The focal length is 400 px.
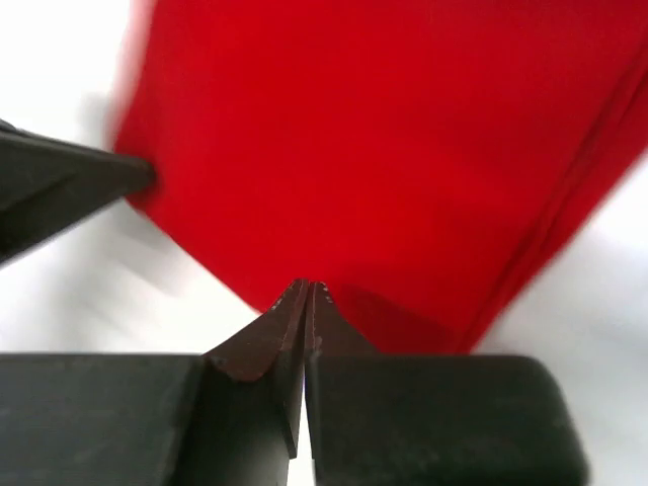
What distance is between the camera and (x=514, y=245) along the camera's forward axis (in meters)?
0.16

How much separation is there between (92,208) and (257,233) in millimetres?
101

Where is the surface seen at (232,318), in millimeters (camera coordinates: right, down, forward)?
(-57, 43, 248)

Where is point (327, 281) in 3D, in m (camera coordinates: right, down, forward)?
(0.002, 0.017, 0.205)

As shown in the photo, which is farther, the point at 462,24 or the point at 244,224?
the point at 244,224

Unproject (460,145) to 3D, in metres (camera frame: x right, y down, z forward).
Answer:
(0.055, -0.042, 0.161)

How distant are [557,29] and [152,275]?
0.27 m

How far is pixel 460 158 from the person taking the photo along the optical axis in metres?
0.16

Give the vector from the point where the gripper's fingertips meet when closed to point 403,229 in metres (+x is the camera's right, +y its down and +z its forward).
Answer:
(0.042, -0.025, 0.030)

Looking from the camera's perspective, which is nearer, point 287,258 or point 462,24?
point 462,24

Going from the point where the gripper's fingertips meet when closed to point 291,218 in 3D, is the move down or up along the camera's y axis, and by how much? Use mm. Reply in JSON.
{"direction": "up", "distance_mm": 33}

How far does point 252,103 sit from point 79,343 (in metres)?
0.29

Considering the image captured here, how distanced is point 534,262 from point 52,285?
40.7cm

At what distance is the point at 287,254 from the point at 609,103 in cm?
15.3

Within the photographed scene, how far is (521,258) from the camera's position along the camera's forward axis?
155mm

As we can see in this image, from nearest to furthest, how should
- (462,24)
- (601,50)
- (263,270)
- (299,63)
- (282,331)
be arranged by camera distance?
(282,331), (601,50), (462,24), (299,63), (263,270)

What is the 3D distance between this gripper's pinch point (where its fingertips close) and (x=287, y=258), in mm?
69

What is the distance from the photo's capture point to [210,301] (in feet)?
0.84

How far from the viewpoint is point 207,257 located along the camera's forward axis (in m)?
0.25

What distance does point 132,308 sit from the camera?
1.004 ft

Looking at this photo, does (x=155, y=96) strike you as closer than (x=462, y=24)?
No

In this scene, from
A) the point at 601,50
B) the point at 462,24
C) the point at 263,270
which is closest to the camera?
the point at 601,50

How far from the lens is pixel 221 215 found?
238 millimetres

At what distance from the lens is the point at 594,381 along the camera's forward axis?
149 mm

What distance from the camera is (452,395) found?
3.3cm

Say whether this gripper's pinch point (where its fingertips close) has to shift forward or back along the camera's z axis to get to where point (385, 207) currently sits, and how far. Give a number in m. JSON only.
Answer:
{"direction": "forward", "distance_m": 0.033}

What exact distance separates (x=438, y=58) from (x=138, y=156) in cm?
20.7
